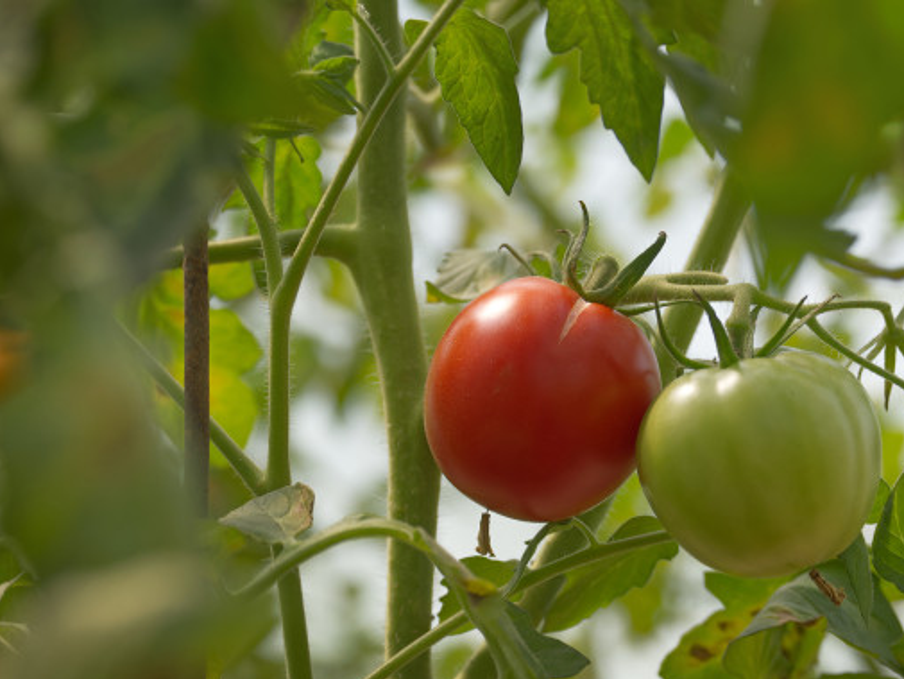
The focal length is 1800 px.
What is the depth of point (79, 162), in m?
0.304
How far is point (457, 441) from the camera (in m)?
0.534
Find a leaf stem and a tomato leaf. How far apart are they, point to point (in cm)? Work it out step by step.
Leaf stem: pixel (213, 427), depth ≈ 51.8 cm
Tomato leaf: pixel (482, 90), depth ≈ 55.2 cm
Gap across the image ≈ 12.8 cm
Depth gap = 55.2 − 51.8 = 3.4 cm
Distance = √(gap across the image² + depth gap²) = √(12.8² + 3.4²) = 13.2 cm
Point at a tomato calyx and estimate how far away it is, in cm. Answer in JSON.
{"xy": [605, 269], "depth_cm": 55.4}
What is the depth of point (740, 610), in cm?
65.4
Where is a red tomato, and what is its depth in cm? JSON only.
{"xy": [537, 400], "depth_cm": 52.5}
